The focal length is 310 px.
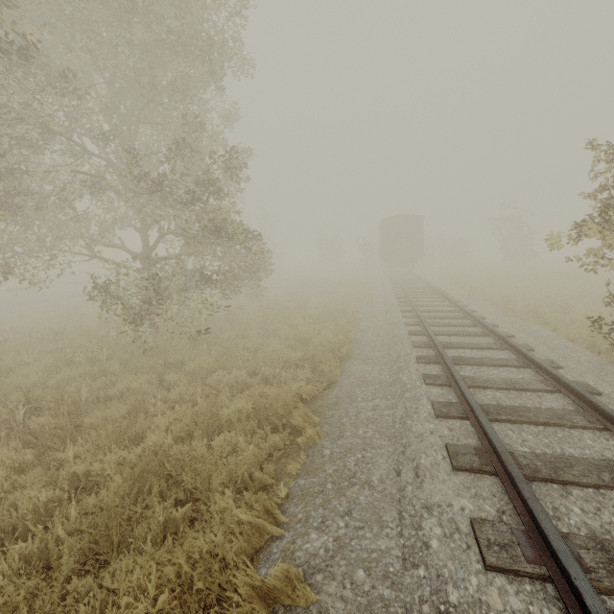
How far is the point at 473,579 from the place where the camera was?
84.8 inches

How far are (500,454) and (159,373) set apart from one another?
729 cm

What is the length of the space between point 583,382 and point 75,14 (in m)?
12.8

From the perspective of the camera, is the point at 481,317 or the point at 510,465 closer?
the point at 510,465

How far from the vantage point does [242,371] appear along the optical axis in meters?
6.91

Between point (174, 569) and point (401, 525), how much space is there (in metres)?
1.95

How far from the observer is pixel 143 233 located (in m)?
10.2

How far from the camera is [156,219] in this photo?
24.8 feet

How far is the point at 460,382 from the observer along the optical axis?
4742mm

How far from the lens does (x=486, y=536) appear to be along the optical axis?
2410 millimetres

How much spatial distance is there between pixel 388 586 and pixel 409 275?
2411 cm

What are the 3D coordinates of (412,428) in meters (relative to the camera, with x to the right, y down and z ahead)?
(1.39, 1.61, 4.07)

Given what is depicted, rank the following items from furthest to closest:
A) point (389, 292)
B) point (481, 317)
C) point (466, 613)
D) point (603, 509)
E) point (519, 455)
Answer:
1. point (389, 292)
2. point (481, 317)
3. point (519, 455)
4. point (603, 509)
5. point (466, 613)

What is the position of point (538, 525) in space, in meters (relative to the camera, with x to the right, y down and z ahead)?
(1.76, 1.66, 2.33)

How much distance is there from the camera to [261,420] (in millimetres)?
5301

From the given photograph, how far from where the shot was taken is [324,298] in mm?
16016

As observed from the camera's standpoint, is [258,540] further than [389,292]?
No

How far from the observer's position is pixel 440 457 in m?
3.43

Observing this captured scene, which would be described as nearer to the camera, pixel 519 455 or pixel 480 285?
pixel 519 455

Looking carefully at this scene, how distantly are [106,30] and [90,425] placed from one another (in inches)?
359

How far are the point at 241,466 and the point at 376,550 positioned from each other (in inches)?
75.4

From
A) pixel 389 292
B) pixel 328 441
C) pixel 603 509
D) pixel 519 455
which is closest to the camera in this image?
pixel 603 509
